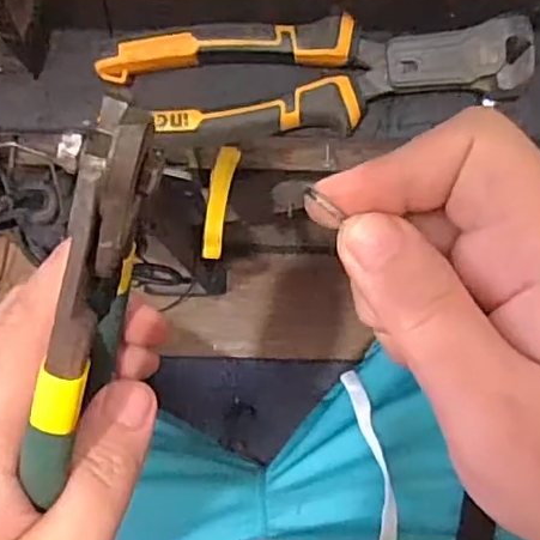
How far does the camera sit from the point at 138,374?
28.1 cm

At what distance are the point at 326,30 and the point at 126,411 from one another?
20.4 cm

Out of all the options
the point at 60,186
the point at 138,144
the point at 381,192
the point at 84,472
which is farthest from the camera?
the point at 60,186

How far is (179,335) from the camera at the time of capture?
1.069 m

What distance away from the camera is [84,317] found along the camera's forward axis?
176 millimetres

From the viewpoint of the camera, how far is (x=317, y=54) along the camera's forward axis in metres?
0.332

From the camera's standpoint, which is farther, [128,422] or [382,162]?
[128,422]

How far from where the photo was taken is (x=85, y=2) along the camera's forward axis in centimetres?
36.3

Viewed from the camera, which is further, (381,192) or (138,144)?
(381,192)

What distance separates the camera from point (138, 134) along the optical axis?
0.508ft

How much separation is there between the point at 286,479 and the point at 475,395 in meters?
0.341

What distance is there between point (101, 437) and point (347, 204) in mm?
110

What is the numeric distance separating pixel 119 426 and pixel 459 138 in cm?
13.9

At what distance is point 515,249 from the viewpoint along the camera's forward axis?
6.91 inches

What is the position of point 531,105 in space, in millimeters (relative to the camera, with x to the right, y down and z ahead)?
(132, -83, 348)

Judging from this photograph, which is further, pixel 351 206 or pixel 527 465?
pixel 351 206

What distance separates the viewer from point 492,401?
17.3 cm

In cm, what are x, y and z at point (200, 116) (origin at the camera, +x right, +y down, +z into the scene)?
(-3.3, -7.4, 33.2)

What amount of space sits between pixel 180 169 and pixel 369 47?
0.160 m

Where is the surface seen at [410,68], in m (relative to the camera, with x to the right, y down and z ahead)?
(0.068, -0.097, 0.334)

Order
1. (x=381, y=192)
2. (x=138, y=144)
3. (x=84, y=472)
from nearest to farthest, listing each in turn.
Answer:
(x=138, y=144) → (x=381, y=192) → (x=84, y=472)

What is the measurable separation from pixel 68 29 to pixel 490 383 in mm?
294

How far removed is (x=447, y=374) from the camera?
0.177 metres
